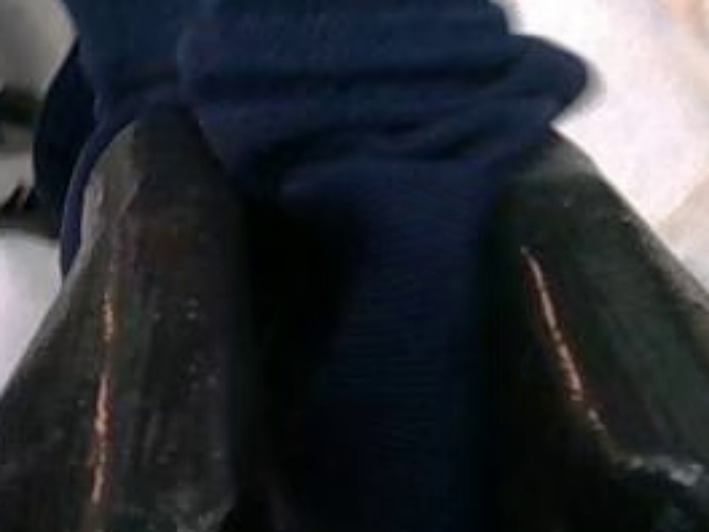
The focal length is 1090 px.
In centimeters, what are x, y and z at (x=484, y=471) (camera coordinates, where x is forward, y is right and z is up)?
(6.9, 0.8, -1.3)

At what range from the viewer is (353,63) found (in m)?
0.074

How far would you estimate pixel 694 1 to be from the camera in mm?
951

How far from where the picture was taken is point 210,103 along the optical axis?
0.244ft

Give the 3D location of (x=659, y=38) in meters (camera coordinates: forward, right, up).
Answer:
(0.938, 0.253, 0.192)

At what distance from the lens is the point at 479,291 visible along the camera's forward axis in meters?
0.070

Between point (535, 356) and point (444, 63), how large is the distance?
2.3cm

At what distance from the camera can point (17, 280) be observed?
0.800 m

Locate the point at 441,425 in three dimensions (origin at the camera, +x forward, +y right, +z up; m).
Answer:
(0.070, 0.005, -0.010)

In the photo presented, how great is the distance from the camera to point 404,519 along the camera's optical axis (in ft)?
0.233

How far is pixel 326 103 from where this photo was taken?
73 millimetres

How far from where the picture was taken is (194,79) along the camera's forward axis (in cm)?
7.5

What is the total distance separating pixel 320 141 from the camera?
73 mm
